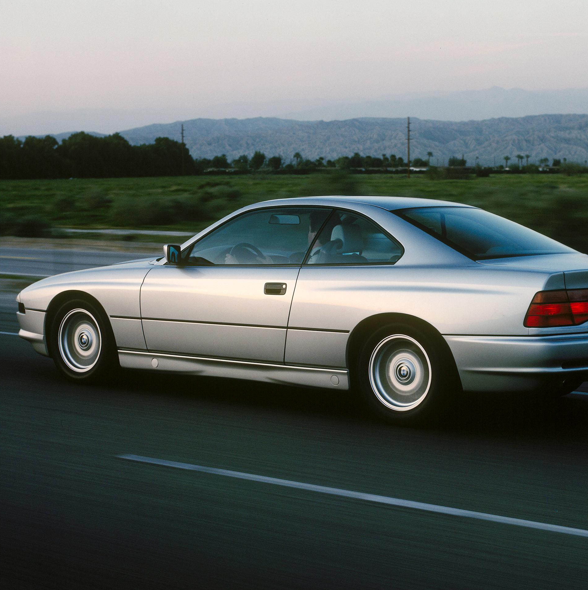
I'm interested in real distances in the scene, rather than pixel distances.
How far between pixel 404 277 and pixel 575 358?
48.0 inches

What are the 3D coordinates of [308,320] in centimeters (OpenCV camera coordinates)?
(10, 17, 736)

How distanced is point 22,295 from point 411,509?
4.86 metres

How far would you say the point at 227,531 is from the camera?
4971 mm

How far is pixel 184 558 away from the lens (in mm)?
4627

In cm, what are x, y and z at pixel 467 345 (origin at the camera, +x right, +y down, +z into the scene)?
(108, 32, 671)

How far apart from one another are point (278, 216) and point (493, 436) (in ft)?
7.55

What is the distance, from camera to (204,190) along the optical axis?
61.2 metres

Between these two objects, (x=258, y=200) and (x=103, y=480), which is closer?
(x=103, y=480)

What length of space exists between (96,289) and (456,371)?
3.16 meters

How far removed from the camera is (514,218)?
2911 cm

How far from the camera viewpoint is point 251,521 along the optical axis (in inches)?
201

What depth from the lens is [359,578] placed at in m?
4.37

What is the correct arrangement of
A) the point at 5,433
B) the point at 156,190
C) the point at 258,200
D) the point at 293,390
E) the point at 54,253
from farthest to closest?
the point at 156,190 → the point at 258,200 → the point at 54,253 → the point at 293,390 → the point at 5,433

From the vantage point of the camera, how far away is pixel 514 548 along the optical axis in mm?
4697

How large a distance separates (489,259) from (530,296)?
596 millimetres

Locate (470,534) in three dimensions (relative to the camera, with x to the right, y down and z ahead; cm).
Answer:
(81, 109, 489)

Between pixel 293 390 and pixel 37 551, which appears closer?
pixel 37 551

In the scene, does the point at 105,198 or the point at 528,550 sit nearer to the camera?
the point at 528,550

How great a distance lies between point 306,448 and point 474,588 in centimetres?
240

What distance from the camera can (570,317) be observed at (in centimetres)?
662

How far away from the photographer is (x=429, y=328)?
6.86m

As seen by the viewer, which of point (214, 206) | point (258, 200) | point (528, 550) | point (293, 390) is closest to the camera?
point (528, 550)
